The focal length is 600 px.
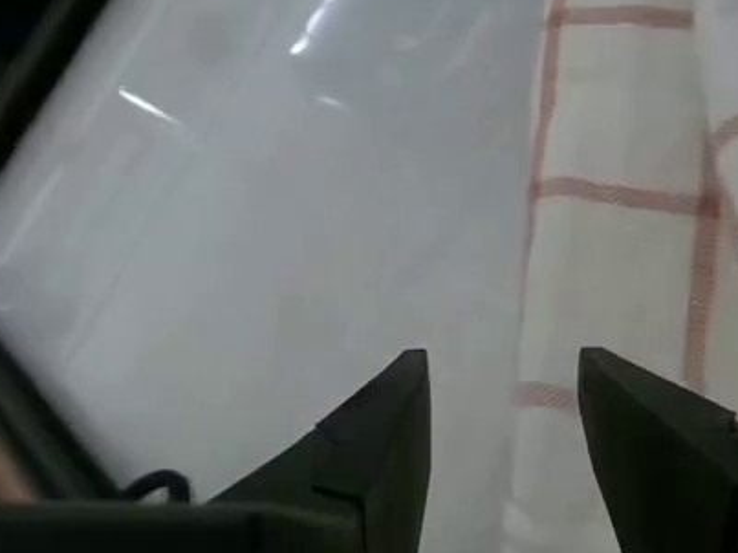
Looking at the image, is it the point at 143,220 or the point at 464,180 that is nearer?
the point at 464,180

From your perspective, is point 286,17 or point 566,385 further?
point 286,17

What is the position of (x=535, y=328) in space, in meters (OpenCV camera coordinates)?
(0.054, 0.017, 0.185)

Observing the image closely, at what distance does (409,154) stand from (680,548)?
7.82 inches

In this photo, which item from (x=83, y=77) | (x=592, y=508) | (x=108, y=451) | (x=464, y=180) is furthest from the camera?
(x=83, y=77)

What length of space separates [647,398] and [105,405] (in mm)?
278

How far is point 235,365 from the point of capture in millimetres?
261

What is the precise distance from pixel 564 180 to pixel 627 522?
136 millimetres

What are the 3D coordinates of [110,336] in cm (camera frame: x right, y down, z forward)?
(-12.6, 3.0, 31.1)

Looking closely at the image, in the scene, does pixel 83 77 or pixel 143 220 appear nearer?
pixel 143 220

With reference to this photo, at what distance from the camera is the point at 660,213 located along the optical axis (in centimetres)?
17.7

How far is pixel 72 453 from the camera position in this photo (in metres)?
0.290

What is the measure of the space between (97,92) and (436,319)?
28.8 cm

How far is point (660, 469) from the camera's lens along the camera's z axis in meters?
0.069

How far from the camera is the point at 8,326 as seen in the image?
0.361m

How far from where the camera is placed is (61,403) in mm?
316

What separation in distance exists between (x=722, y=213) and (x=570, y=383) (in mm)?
69

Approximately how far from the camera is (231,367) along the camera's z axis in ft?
0.858

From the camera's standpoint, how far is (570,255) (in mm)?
185

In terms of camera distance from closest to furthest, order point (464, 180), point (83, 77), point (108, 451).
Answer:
point (464, 180) → point (108, 451) → point (83, 77)

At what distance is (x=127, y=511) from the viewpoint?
37mm

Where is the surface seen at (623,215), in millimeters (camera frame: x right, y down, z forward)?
(82, -20, 181)

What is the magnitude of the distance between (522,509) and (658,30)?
167 mm
